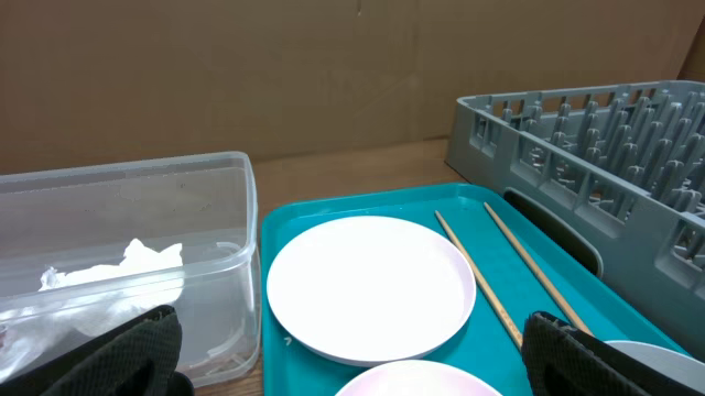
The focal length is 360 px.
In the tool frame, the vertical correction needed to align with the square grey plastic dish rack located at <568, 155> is 0.048 m down.
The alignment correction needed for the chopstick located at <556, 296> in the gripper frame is 0.185 m right and 0.149 m down.
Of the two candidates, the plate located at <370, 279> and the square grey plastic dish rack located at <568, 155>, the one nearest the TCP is the plate.
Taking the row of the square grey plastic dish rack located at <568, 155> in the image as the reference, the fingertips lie below it.
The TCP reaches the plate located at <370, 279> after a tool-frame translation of 0.017 m right, 0.149 m down and 0.204 m forward.
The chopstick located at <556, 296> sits 0.298 m from the gripper's fingertips.
